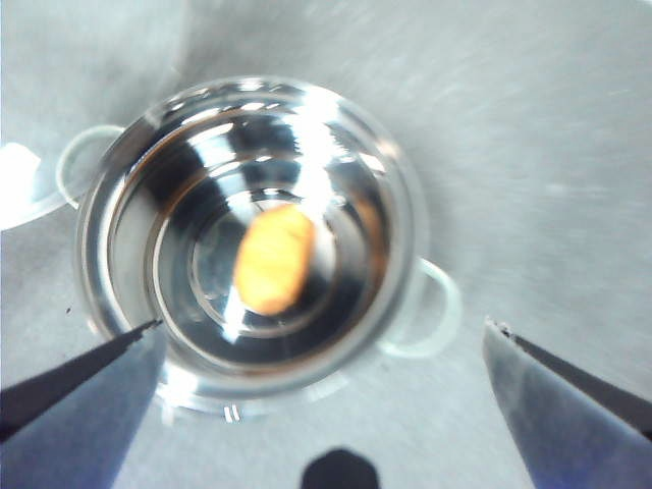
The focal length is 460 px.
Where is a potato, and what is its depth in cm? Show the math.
Location: (276, 258)
Endpoints: (259, 314), (288, 203)
Size in the image = √((288 − 259)² + (314 − 203)²) = 115 px
Actual size ≈ 8.9 cm
Depth = focal length × actual size / size in the image = 460 × 8.9 / 115 = 35.6 cm
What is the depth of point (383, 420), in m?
0.416
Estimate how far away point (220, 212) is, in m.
0.415
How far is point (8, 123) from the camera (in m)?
0.471
